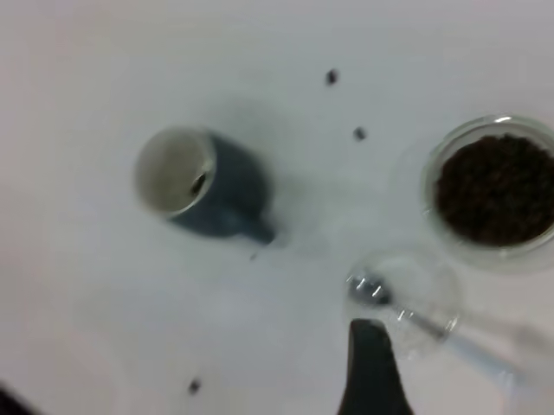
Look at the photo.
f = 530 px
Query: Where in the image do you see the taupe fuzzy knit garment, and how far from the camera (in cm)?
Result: Not in this picture
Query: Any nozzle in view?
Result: No
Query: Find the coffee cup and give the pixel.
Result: <234, 190>
